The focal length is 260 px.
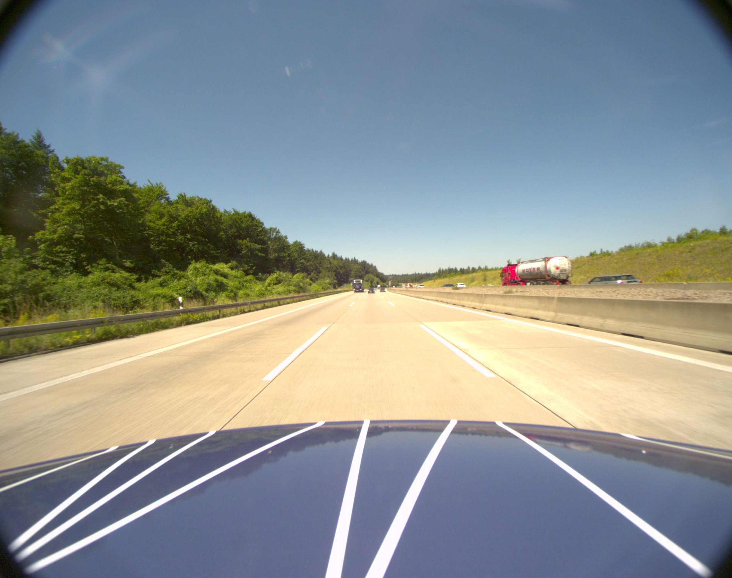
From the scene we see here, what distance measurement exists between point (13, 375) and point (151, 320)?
16.4 feet

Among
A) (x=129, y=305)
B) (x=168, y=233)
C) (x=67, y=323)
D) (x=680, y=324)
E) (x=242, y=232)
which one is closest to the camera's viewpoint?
(x=680, y=324)

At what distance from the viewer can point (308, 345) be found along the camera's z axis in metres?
7.88

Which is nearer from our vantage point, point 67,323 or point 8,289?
point 67,323

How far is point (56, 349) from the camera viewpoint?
23.6 ft

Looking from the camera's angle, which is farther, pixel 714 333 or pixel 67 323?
pixel 67 323

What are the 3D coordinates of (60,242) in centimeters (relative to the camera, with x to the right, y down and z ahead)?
(-2799, -454, 2344)

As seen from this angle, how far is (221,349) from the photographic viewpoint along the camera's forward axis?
752 centimetres

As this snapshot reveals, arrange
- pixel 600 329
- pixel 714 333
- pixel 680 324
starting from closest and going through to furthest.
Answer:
1. pixel 714 333
2. pixel 680 324
3. pixel 600 329

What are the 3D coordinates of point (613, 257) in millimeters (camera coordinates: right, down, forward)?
(36717, -5081, 38355)

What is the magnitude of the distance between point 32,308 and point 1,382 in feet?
29.0

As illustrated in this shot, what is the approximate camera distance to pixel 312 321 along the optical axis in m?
13.4

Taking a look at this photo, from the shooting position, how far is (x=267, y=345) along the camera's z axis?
785cm

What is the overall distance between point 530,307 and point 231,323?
14.4 meters

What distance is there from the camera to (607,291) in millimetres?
10793

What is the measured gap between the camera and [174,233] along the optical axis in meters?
43.6

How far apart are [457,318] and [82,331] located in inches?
542

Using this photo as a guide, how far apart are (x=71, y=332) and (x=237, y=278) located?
25.4 metres

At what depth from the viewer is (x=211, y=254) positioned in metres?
44.1

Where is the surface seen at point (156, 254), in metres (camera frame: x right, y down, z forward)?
(-28.81, -5.05, 35.13)

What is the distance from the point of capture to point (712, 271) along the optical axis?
947 inches

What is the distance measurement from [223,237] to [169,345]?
44.2 meters

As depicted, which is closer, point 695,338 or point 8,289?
point 695,338
